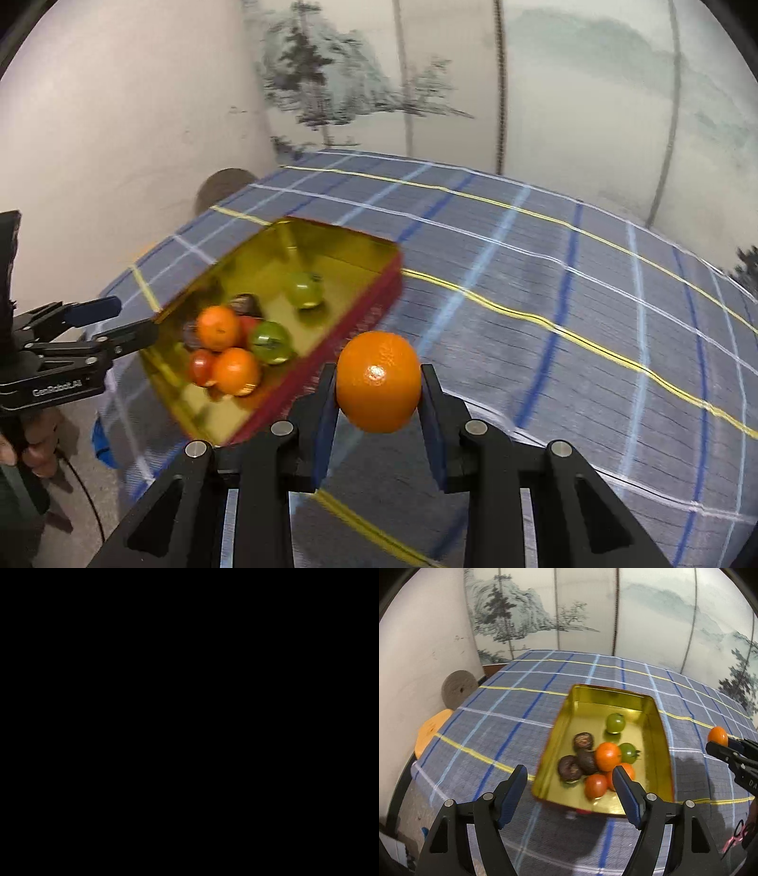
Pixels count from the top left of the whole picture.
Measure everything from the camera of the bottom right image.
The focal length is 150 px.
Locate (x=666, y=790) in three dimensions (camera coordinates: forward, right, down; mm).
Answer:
(150, 131, 84)

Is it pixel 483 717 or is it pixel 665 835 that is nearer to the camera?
pixel 665 835

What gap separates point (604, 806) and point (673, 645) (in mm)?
969

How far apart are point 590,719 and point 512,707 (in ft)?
0.600

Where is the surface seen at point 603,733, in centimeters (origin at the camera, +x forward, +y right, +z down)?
(26.4, 6.5, 1.1)

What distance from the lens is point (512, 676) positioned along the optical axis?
0.441 meters

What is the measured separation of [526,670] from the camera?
467 millimetres

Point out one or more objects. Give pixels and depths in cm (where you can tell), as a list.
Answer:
- painted folding screen (591, 608): 68.4 cm
- round stone disc (458, 688): 114.2 cm
- gold tin tray (661, 734): 20.5 cm
- red tomato (595, 786): 17.0 cm
- orange stool (430, 732)

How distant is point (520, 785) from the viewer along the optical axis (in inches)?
3.67

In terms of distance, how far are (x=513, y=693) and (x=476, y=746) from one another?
178 mm

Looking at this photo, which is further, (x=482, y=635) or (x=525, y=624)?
(x=482, y=635)

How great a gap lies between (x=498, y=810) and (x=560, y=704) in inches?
11.08

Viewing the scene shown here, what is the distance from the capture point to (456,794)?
0.176 metres

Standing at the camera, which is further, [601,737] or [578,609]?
[578,609]

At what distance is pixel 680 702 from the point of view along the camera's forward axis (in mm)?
331

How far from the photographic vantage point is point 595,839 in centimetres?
14.4

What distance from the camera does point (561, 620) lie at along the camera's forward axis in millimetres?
882

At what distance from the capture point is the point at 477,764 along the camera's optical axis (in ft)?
0.722
